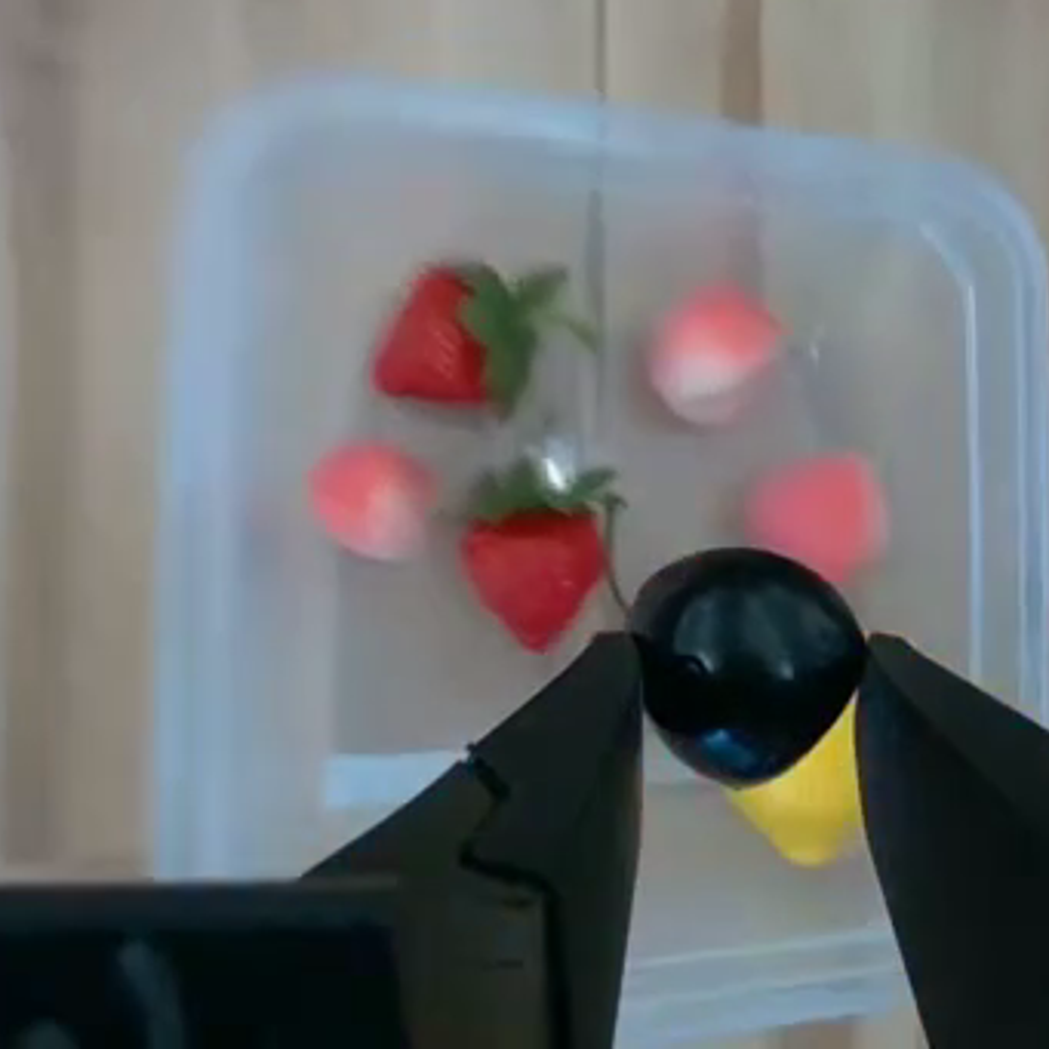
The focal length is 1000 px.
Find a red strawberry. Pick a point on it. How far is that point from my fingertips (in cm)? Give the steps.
Where the fingertips would meet: at (747, 679), depth ≈ 11.0 cm
Red strawberry: at (533, 546), depth ≈ 21.4 cm
Forward = object depth − fingertip depth = 21.4 − 11.0 = 10.4 cm
Right of the fingertips ≈ -3.6 cm
Down from the fingertips ≈ -1.0 cm
Straight-line distance = √(forward² + right² + down²) = √(10.4² + (-3.6)² + (-1.0)²) = 11.1 cm
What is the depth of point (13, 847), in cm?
21.1
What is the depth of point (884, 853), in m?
0.091
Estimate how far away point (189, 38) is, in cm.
23.1
